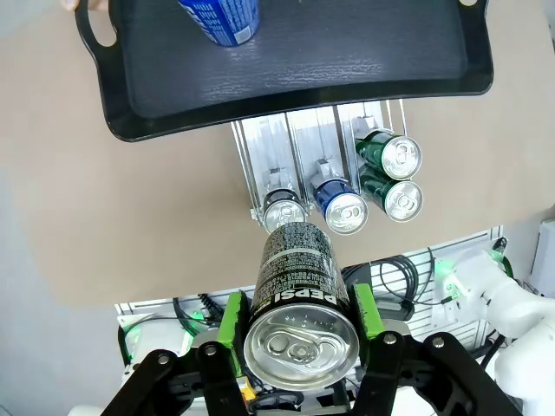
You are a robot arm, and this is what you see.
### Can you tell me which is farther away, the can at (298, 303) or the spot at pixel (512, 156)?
spot at pixel (512, 156)

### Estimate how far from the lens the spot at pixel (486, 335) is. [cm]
81.3

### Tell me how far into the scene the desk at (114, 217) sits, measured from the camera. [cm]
49.8

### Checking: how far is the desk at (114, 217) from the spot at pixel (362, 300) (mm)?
493

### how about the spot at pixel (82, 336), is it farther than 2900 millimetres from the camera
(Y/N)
N

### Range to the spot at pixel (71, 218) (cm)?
49.6

